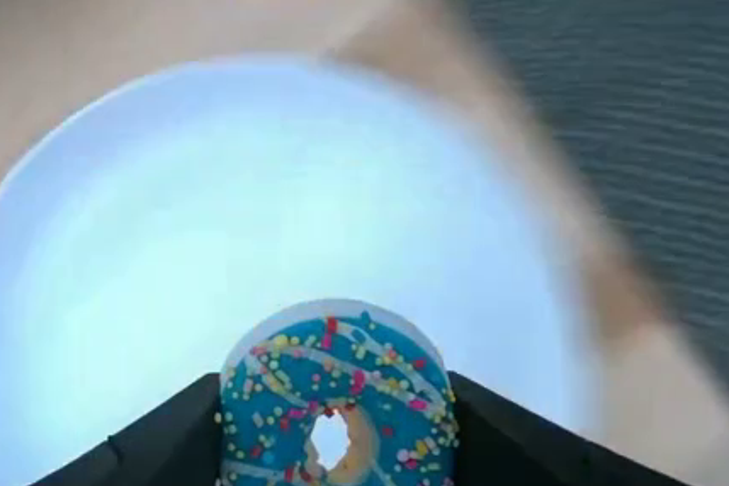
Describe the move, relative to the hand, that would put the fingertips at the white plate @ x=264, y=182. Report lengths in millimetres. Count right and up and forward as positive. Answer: [-16, 34, 66]
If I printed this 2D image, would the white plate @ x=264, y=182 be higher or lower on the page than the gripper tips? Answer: higher
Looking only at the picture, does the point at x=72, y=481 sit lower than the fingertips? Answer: yes
